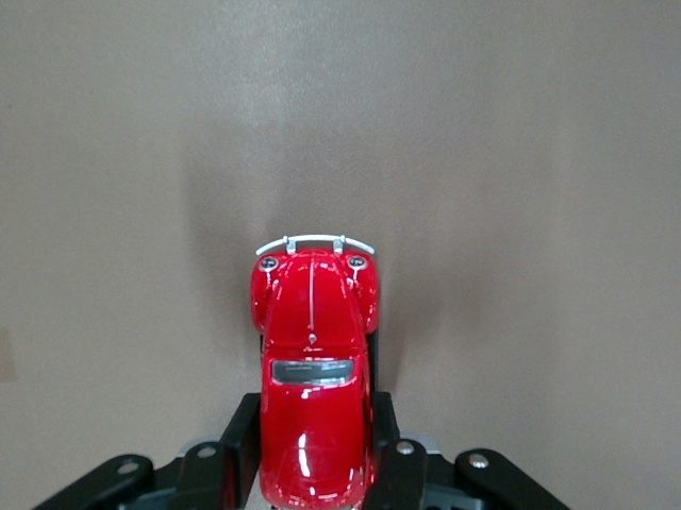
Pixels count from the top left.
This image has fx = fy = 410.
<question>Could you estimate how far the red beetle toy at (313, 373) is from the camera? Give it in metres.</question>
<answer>0.131</answer>
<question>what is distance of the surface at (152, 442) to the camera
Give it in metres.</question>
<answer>0.169</answer>
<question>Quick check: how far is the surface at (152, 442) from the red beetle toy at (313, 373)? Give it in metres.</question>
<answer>0.088</answer>
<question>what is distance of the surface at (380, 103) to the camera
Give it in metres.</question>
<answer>0.151</answer>
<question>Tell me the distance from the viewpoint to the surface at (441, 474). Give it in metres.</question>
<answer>0.111</answer>
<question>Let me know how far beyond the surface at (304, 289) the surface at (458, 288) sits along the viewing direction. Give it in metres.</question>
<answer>0.026</answer>
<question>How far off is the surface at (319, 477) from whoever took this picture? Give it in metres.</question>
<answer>0.131</answer>
